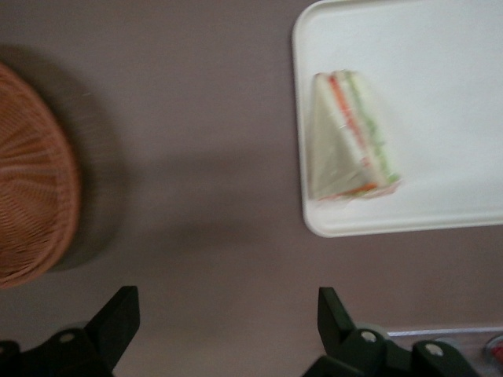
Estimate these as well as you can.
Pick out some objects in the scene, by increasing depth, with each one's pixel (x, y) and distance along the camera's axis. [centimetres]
- wrapped sandwich: [347, 157], 32.7 cm
- white tray: [437, 65], 33.0 cm
- brown wicker basket: [40, 182], 37.8 cm

